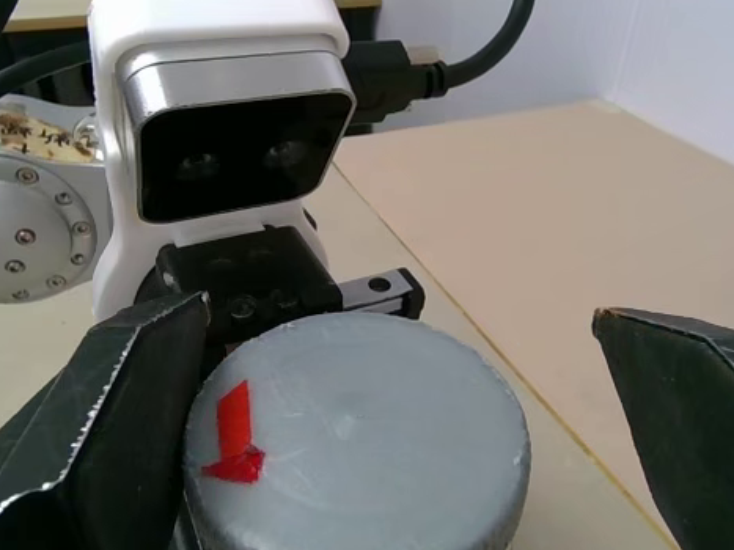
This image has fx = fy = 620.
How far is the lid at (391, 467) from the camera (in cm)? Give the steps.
Real size ≈ 4.4 cm
Opposite edges: (185, 431), (527, 491)
Apparent size = sqrt((527 - 185)^2 + (491 - 431)^2) = 347 px
Depth = focal length * real size / apparent size = 620 * 4.4 / 347 = 7.9 cm
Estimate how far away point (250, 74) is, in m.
0.107
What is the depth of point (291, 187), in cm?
13.9
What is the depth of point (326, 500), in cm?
7.5
